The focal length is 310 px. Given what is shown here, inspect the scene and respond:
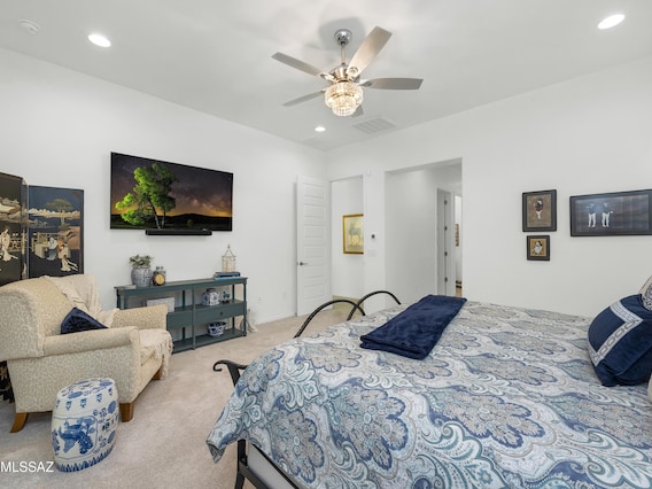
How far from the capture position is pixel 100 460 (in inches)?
71.4

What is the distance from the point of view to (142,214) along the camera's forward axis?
141 inches

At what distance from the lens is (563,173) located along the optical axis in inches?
135

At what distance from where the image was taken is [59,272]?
3006 millimetres

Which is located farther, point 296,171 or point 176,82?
point 296,171

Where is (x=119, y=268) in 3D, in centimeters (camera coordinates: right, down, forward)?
(-229, 26, 346)

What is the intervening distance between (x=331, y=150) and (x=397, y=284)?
2671 millimetres

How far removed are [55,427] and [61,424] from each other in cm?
5

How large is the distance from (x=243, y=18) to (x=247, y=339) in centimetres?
343

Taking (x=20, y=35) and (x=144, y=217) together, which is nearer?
(x=20, y=35)

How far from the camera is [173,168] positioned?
3831 millimetres

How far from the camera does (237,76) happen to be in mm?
3232

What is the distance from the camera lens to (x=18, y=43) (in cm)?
269

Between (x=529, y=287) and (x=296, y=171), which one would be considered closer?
(x=529, y=287)

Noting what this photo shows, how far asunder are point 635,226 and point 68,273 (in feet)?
18.1

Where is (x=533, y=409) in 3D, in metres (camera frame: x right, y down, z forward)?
(0.64, 0.51, 0.98)

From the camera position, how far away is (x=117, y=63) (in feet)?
9.87

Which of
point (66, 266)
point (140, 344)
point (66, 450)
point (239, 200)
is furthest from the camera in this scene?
point (239, 200)

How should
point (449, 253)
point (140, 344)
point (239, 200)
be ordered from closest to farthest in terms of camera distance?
point (140, 344) → point (239, 200) → point (449, 253)

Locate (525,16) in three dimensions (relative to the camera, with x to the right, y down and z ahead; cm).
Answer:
(151, -172, 239)

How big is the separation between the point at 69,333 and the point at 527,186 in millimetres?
4569

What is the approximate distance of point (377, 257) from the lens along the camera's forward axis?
5.07 meters

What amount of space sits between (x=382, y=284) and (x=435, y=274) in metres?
1.93
